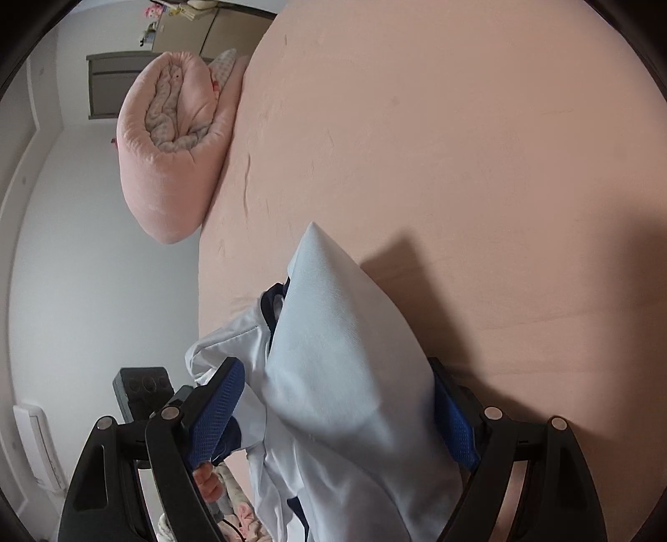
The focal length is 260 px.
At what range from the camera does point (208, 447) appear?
7.4cm

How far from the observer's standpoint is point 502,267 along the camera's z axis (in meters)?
0.094

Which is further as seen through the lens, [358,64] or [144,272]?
[144,272]

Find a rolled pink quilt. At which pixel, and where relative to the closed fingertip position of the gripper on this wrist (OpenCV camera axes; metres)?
(175, 137), offset (-0.510, -0.499, 0.486)

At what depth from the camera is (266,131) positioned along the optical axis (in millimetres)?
354

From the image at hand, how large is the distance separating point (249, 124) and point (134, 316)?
4.194 feet

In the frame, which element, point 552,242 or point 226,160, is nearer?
point 552,242

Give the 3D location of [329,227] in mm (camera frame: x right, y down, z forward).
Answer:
(-4, -43, 201)

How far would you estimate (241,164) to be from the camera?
1.544 ft

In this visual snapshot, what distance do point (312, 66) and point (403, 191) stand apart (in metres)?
0.253

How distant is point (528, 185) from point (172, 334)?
5.233 feet

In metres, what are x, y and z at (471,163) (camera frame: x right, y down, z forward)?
(0.066, -0.057, 0.103)

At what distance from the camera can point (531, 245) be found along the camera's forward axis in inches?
3.25

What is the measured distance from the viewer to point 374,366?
0.334ft

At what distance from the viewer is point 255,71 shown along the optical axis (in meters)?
0.543

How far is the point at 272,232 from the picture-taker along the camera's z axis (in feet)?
0.975

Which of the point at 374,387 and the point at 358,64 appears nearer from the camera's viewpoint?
the point at 374,387

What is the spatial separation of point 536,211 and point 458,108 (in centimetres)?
7.1
